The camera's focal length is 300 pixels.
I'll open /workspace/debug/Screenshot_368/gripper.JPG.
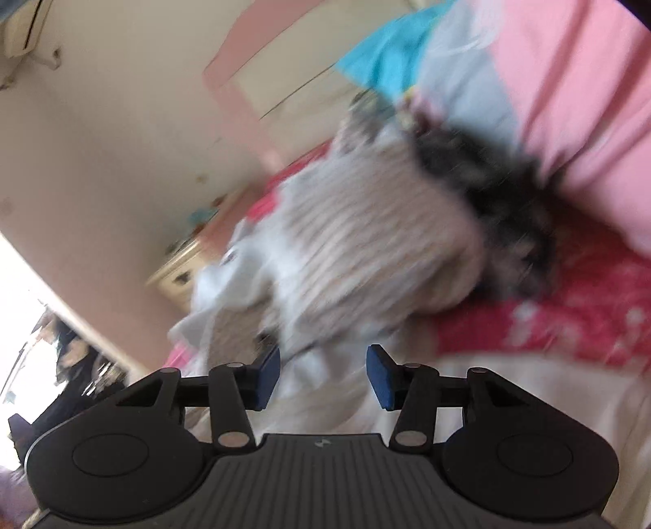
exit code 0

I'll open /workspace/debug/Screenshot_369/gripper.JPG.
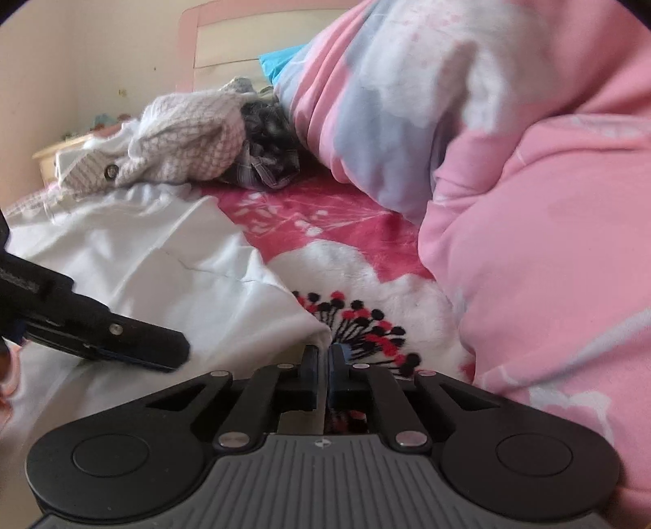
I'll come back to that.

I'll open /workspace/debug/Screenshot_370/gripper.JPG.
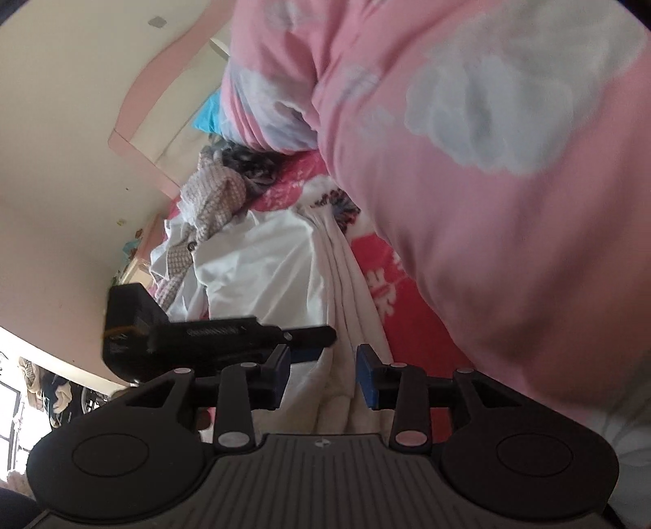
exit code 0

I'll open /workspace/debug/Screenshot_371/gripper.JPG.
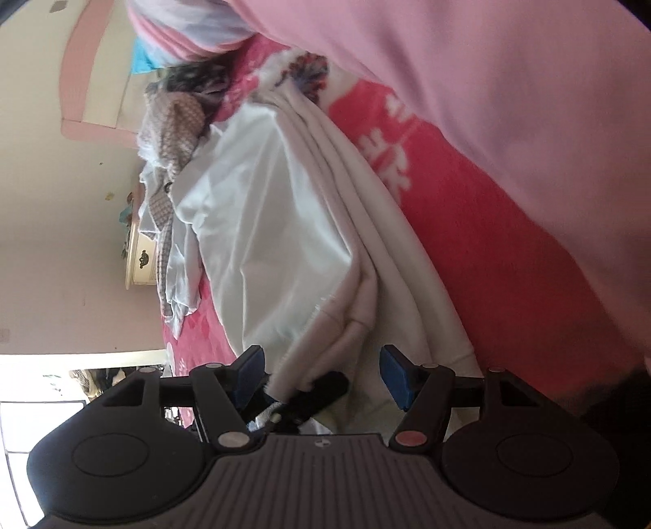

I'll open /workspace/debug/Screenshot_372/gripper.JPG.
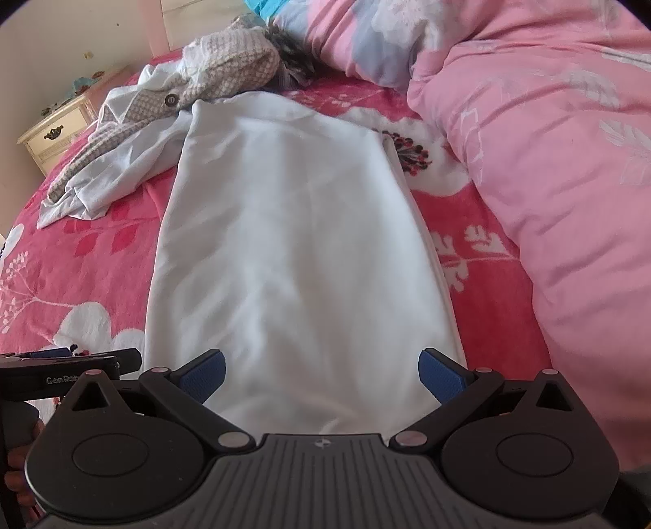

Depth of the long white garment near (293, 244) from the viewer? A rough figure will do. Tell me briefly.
27 centimeters from the camera.
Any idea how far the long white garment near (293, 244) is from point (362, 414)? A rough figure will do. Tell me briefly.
Approximately 16 centimeters.
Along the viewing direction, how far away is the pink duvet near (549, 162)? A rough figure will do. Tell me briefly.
Roughly 16 centimeters.
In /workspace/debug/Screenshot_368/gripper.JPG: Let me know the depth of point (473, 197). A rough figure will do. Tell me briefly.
About 21 centimeters from the camera.
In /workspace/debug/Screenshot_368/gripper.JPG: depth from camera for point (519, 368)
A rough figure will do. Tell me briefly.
16 centimeters from the camera.
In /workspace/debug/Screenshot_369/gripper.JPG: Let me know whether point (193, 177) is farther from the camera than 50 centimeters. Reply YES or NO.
NO.
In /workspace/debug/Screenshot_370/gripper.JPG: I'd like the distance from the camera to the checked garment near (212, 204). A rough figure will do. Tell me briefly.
62 centimeters, roughly.
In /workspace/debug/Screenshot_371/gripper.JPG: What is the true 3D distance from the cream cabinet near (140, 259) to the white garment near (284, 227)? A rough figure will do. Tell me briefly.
Approximately 144 centimeters.
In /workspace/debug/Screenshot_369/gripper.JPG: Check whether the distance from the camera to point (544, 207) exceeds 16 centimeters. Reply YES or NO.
NO.
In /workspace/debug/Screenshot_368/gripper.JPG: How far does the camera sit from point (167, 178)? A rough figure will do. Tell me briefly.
I'd estimate 131 centimeters.
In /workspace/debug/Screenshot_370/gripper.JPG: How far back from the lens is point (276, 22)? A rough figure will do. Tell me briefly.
Looks like 25 centimeters.
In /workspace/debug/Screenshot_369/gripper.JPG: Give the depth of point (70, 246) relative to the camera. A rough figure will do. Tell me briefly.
Depth: 25 centimeters.
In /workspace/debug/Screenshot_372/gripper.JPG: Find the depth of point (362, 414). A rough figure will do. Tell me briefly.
Point (362, 414) sits about 19 centimeters away.
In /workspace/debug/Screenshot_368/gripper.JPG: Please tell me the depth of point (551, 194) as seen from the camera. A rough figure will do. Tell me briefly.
It's roughly 19 centimeters from the lens.
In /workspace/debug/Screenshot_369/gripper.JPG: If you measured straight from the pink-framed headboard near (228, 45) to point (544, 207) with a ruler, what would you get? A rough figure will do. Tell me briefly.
Roughly 120 centimeters.
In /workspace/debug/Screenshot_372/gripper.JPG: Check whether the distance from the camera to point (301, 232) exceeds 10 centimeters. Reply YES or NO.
YES.
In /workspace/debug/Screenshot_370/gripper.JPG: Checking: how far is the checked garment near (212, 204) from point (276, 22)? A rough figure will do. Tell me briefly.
Estimated: 43 centimeters.
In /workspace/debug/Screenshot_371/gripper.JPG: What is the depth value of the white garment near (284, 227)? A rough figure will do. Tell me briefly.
Its depth is about 29 centimeters.
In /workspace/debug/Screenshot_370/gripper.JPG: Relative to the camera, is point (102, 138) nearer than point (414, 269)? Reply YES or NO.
NO.
